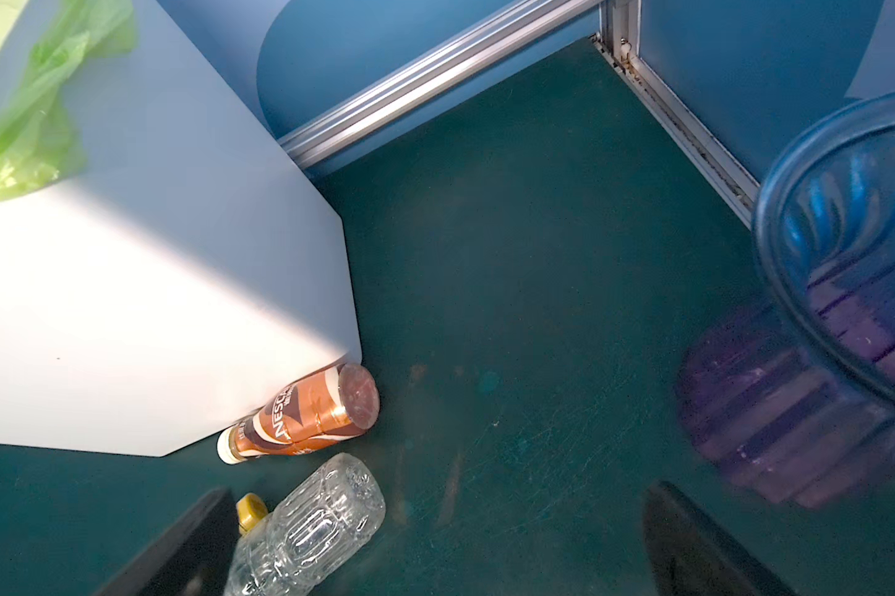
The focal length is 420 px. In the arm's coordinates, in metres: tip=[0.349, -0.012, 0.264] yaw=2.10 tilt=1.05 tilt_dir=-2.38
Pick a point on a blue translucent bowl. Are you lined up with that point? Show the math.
Blue translucent bowl: pixel (890, 251)
Spot straight below the gripper: (555, 526)
Error right in the picture ≈ 0.152 m
Error up in the picture ≈ 0.078 m
Picture right, in the arm's axes = (cos(yaw), sin(yaw)) = (cos(2.10), sin(2.10)) = (-0.505, 0.863)
Picture up, in the arm's axes = (-sin(yaw), cos(yaw)) = (-0.863, -0.505)
Move = error right × picture right + error up × picture up = 0.152 × (-0.505, 0.863) + 0.078 × (-0.863, -0.505) = (-0.144, 0.092) m
New position = tip + move = (0.349, -0.012) + (-0.144, 0.092) = (0.205, 0.080) m
Length of the move = √((-0.144)² + 0.092²) = 0.171 m
Lined up (within 0.02 m)? 0.171 ≥ 0.02, so no
